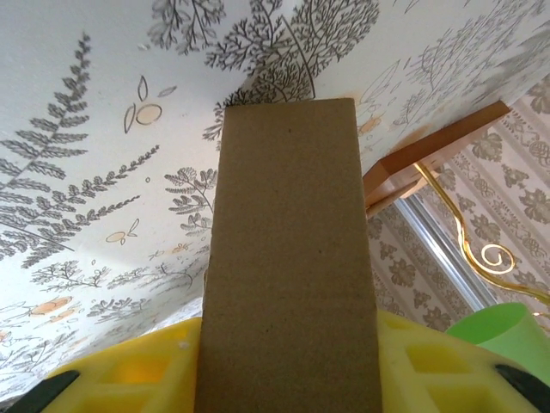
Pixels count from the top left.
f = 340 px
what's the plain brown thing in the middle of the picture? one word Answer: Box
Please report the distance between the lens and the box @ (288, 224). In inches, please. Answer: 3.3 inches
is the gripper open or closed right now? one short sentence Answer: It's partly open, with its yellow fingers on either side of the item between them.
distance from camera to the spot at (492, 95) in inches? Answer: 13.5 inches
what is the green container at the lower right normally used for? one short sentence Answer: It's normally used for holding things.
